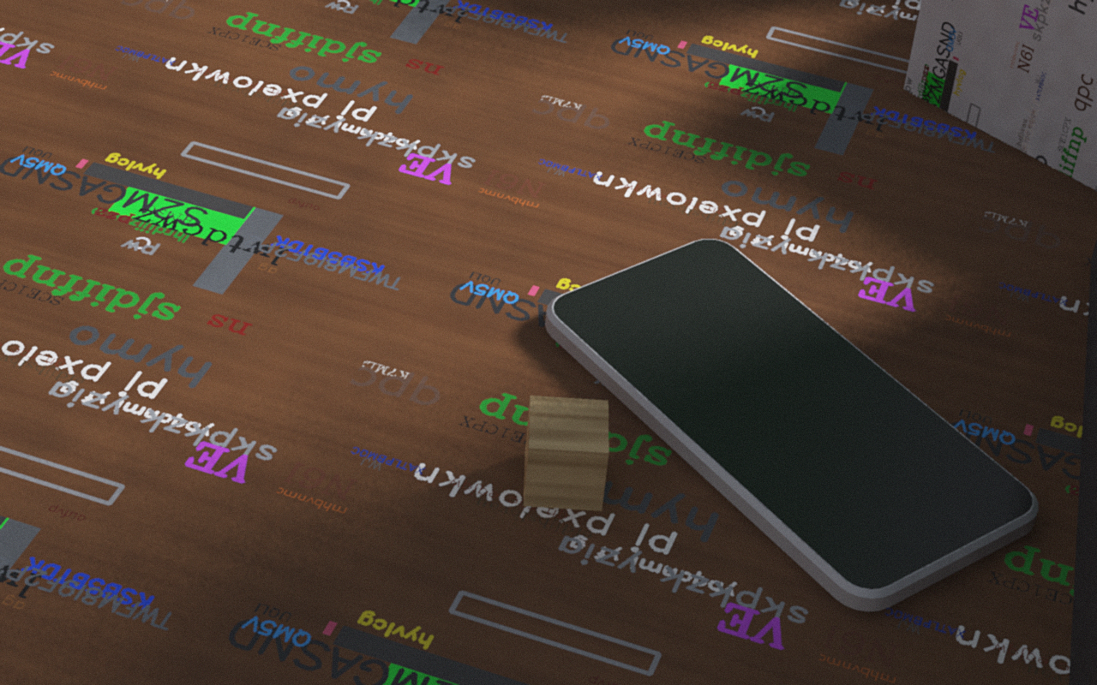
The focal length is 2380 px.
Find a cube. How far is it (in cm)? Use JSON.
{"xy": [566, 453], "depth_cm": 64.5}
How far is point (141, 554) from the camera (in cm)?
63.3
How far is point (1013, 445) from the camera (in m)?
0.69
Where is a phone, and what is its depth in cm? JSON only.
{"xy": [793, 423], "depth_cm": 68.1}
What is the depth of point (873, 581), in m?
0.63
